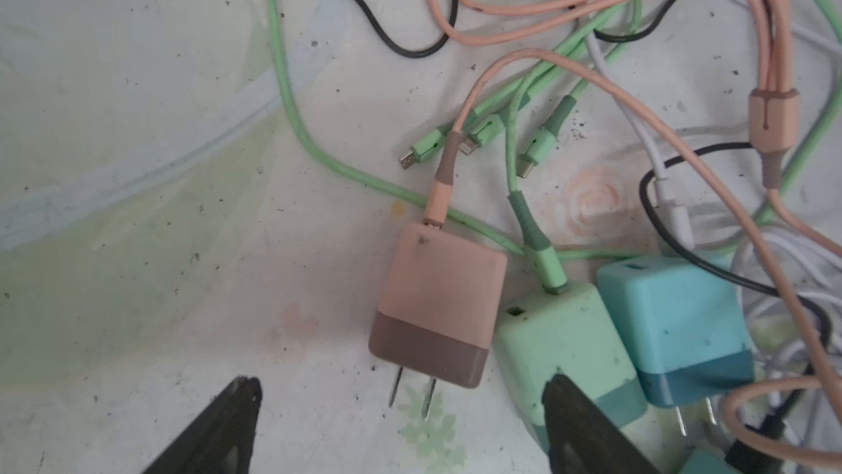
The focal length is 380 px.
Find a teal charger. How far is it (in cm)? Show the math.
Location: (674, 308)
Opposite edges: (624, 342), (738, 305)
Size in the image = √((738 - 624)² + (342 - 305)²) = 120 px
Physical size ≈ 4.2 cm
Distance from the camera = focal length × physical size / size in the image = 380 × 4.2 / 120 = 13.3 cm
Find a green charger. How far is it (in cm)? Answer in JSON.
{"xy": [555, 334], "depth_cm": 13.4}
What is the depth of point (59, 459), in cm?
14.2
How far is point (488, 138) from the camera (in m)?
0.161
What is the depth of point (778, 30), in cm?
13.9
